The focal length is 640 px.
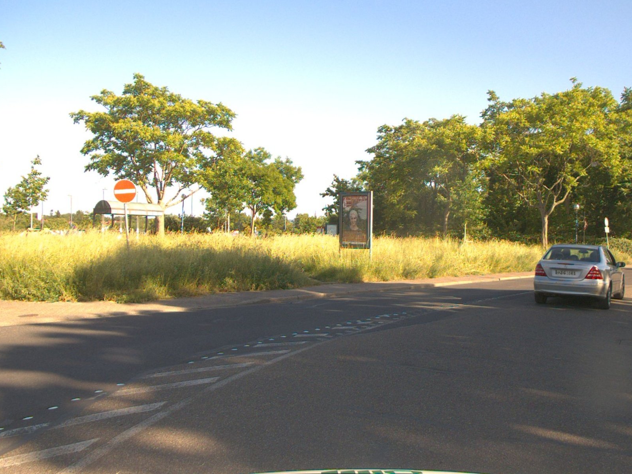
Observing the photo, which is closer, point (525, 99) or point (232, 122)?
point (232, 122)

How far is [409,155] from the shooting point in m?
47.0

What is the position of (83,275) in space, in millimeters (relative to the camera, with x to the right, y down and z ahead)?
(-5457, 852, 15163)

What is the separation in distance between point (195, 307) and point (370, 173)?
178 feet

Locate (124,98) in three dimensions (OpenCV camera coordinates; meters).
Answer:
(-12.87, -8.83, 43.27)

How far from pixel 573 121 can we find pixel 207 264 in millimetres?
31177

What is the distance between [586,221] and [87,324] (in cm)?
5563

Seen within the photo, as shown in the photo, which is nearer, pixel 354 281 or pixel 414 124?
pixel 354 281

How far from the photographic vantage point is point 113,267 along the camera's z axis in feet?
51.6

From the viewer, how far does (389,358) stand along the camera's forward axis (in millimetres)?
8093

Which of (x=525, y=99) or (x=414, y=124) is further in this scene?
(x=414, y=124)

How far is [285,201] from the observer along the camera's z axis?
54.4 m

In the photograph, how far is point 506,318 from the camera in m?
12.3

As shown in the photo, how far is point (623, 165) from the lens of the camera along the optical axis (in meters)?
43.6

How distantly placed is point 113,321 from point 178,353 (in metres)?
3.72

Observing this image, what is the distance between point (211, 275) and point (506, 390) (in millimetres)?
11102

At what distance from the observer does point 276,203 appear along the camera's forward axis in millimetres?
54776

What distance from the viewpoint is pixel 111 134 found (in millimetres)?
49918

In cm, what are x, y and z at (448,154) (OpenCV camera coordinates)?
(938, -554, 4476)

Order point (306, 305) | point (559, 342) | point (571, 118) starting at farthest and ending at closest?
1. point (571, 118)
2. point (306, 305)
3. point (559, 342)

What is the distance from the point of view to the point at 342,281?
20483mm

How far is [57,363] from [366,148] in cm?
5103

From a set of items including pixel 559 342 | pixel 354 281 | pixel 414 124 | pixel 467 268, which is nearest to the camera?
pixel 559 342
